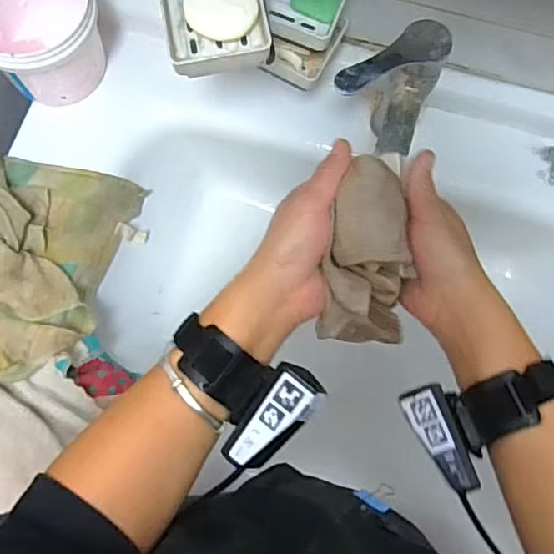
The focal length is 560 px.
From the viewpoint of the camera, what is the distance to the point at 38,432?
533 millimetres

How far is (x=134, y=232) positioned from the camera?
0.66 m

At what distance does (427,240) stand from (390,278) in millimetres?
38

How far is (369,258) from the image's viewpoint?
375 mm

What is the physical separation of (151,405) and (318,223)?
15.4 cm

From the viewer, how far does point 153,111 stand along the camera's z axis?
0.62m

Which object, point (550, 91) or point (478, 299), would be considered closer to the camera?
point (478, 299)

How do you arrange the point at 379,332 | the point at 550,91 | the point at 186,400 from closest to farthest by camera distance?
the point at 186,400 → the point at 379,332 → the point at 550,91

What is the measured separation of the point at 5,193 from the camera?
0.56 m

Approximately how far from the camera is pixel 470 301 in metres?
0.39

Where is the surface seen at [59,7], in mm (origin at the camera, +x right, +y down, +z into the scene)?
(-251, -313, 619)

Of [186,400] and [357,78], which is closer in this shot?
[186,400]

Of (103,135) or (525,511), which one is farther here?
(103,135)

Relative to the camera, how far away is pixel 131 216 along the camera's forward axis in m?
0.65

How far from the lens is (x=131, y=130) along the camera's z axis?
62.7cm

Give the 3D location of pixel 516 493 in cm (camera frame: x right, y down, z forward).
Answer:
(14.6, 12.9, 36.3)

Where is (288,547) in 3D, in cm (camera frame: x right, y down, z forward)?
(0.6, 14.4, 32.3)

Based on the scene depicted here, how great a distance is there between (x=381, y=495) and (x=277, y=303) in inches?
7.39

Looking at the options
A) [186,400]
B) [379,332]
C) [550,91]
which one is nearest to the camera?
[186,400]

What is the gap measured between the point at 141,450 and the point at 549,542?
24.2 centimetres

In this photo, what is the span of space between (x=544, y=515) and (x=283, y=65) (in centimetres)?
40.2

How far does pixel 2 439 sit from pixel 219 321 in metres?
0.30

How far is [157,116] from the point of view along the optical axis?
62.6cm
